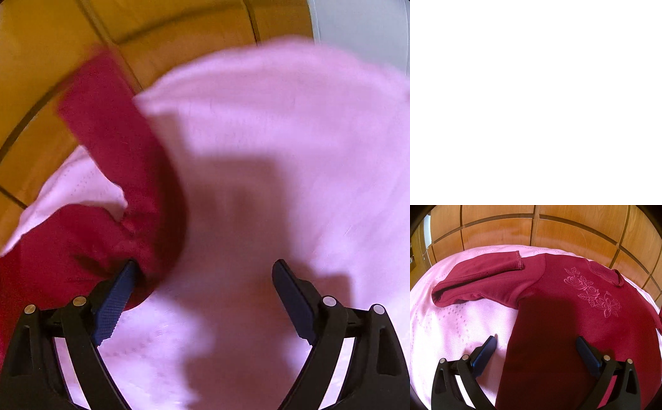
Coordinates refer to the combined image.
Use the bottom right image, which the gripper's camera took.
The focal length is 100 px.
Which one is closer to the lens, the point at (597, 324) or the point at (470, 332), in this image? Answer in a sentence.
Out of the point at (597, 324) and the point at (470, 332), closest to the camera is the point at (470, 332).

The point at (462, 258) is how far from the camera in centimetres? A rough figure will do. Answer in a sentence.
The point at (462, 258) is at a depth of 22 cm.

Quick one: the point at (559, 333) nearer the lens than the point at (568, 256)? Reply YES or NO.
YES

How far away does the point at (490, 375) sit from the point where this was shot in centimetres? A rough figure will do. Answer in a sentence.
The point at (490, 375) has a depth from the camera of 8 cm.

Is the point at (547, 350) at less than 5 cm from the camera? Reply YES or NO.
NO

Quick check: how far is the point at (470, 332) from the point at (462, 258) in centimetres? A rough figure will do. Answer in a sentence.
The point at (470, 332) and the point at (462, 258) sit about 28 cm from each other.

